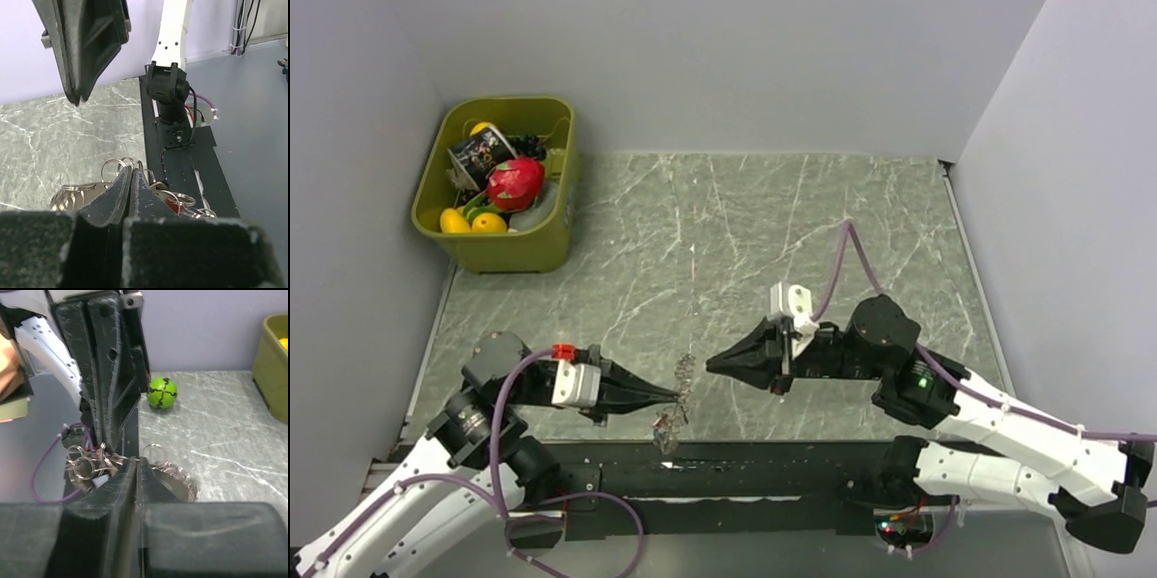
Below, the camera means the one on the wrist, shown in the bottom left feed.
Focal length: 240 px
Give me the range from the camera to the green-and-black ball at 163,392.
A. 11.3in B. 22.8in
B. 22.8in
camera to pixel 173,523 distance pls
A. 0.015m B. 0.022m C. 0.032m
C. 0.032m
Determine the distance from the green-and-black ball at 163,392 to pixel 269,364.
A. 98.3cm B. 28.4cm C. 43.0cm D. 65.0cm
B. 28.4cm
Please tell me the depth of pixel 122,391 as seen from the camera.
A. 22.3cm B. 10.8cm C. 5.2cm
A. 22.3cm
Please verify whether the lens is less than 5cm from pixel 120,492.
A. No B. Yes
A. No
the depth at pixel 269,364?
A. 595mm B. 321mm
A. 595mm
